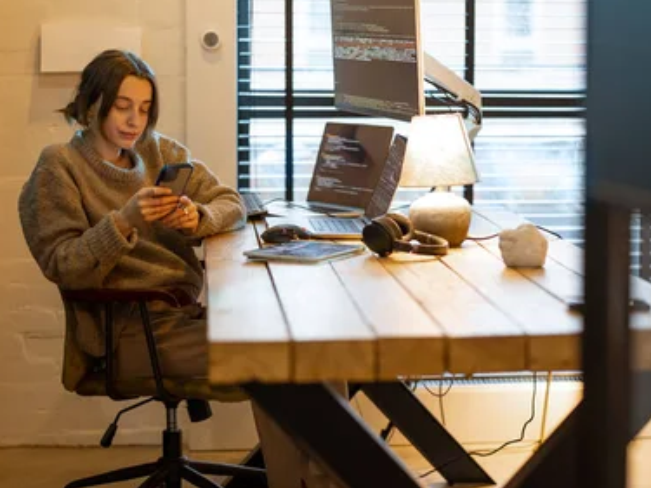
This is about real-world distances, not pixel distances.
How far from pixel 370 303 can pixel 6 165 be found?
2.27 meters

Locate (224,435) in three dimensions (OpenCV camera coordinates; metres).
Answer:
(-0.32, 0.61, 4.70)

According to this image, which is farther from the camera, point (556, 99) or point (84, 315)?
point (556, 99)

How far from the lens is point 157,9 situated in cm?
460

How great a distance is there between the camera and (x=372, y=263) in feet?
10.4

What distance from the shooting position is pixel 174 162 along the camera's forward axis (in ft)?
13.2

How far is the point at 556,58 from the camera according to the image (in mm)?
4823

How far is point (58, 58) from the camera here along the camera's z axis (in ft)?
14.9

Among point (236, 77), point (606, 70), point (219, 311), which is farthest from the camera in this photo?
point (236, 77)

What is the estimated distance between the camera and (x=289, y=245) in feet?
11.1

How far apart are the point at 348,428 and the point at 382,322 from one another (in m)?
0.20

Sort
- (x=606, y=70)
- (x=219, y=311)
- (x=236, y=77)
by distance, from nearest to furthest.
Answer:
1. (x=606, y=70)
2. (x=219, y=311)
3. (x=236, y=77)

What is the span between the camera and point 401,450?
4.62m

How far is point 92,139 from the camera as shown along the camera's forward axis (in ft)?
12.5

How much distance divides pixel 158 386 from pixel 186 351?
11 cm

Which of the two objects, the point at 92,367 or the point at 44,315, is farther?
the point at 44,315

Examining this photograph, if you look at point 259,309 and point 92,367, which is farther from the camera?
point 92,367

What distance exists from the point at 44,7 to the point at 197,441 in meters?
1.43

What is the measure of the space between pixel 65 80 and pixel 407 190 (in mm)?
1145

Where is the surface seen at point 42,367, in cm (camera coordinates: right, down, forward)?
(-89, 39, 469)

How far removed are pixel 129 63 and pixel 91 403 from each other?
4.42ft

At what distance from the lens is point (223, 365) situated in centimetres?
226

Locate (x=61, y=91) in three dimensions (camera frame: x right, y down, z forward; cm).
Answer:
(-81, -47, 457)
